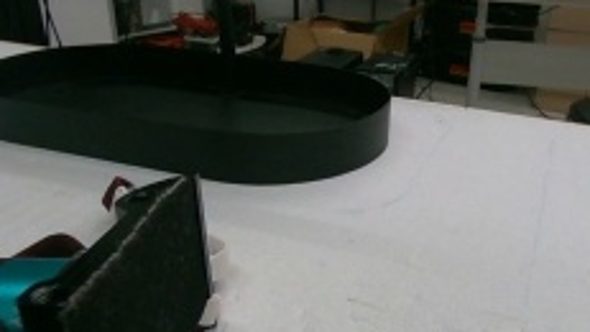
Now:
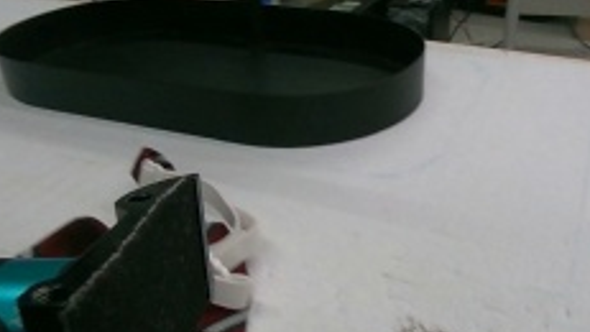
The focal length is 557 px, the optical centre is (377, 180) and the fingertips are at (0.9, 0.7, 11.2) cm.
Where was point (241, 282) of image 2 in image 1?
[214, 299]
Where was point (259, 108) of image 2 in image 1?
[230, 145]
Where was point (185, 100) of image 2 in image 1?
[158, 136]
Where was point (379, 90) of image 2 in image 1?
[346, 132]
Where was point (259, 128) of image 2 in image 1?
[229, 166]
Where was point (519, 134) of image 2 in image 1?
[478, 178]
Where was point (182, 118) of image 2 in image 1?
[154, 155]
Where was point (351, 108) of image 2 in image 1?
[319, 148]
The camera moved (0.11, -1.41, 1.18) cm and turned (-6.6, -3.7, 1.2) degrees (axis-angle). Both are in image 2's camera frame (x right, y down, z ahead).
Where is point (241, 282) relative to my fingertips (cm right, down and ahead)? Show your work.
In image 1: (214, 299)
Lens distortion: small
Corrected for the turn = (214, 299) rotated by (6.6, 3.7, -1.2) degrees = (257, 235)
Parallax in y = 235 − 282 = -47 px
Pixels from centre = 235 − 180 = 55 px
Depth = (focal length × move down − pixels from centre × move ahead) / parallax = (557 × (-1.41) − 55 × 1.18) / (-47) = (-785.37 − 64.9) / (-47) = -850.27 / (-47) = 18.1 cm
Right of the camera = (x − centre x) × depth / focal length = (241 − 377) × 18.1 / 557 = -4.4 cm
Down from the camera = (y − centre y) × depth / focal length = (282 − 180) × 18.1 / 557 = 3.3 cm
Offset = (right, down, depth) − fingertips = (-4.4, 3.3, 18.1) − (0.9, 0.7, 11.2) = (-5.3, 2.6, 6.9) cm
Between the fingers? no
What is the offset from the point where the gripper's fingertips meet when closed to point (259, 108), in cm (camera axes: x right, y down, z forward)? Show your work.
In image 1: (230, 145)
Lens distortion: small
Corrected for the turn = (230, 145) rotated by (6.6, 3.7, -1.2) degrees = (265, 84)
Parallax in y = 84 − 108 = -24 px
Pixels from centre = 84 − 180 = -96 px
Depth = (focal length × move down − pixels from centre × move ahead) / parallax = (557 × (-1.41) − (-96) × 1.18) / (-24) = (-785.37 − (-113.28)) / (-24) = -672.09 / (-24) = 28.0 cm
Right of the camera = (x − centre x) × depth / focal length = (259 − 377) × 28.0 / 557 = -5.9 cm
Down from the camera = (y − centre y) × depth / focal length = (108 − 180) × 28.0 / 557 = -3.6 cm
Offset = (right, down, depth) − fingertips = (-5.9, -3.6, 28.0) − (0.9, 0.7, 11.2) = (-6.8, -4.3, 16.8) cm
Between the fingers? no
